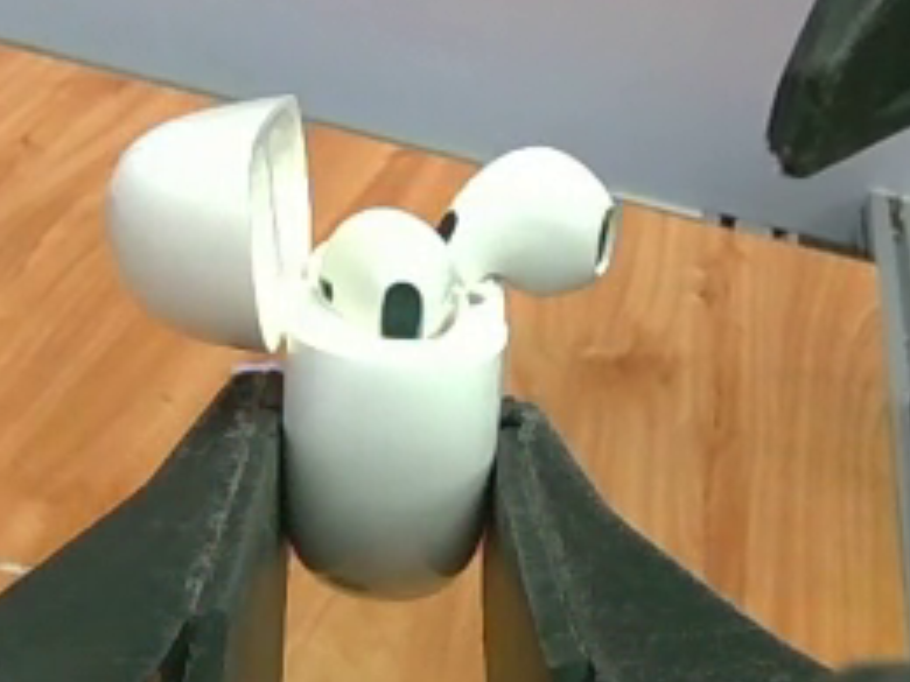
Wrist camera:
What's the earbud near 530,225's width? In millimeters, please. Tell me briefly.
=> The span of the earbud near 530,225 from edge to edge is 17mm.
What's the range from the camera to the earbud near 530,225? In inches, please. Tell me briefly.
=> The camera is separated from the earbud near 530,225 by 5.0in.
